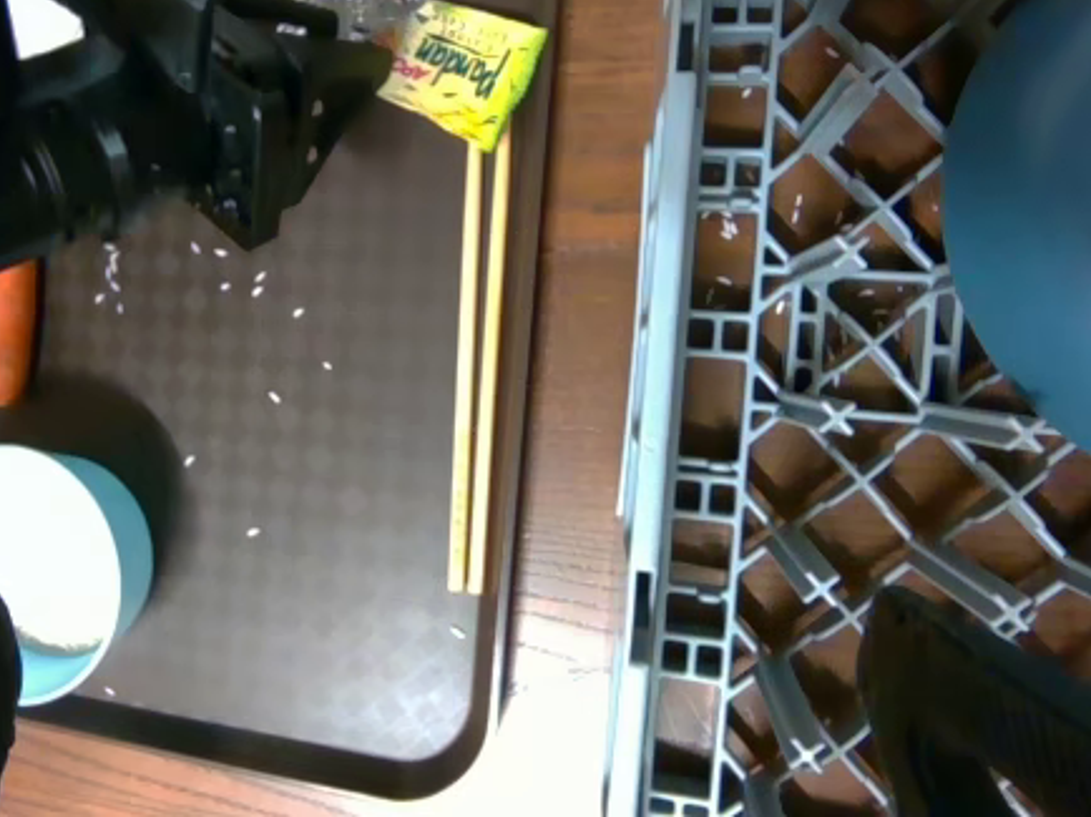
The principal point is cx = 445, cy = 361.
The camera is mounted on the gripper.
Q1. Relative to the camera, what is the 3D location of the yellow-green snack wrapper? Give three values in centimeters along the axes x right, y down, z forward.
A1. [1.0, -13.6, 35.9]

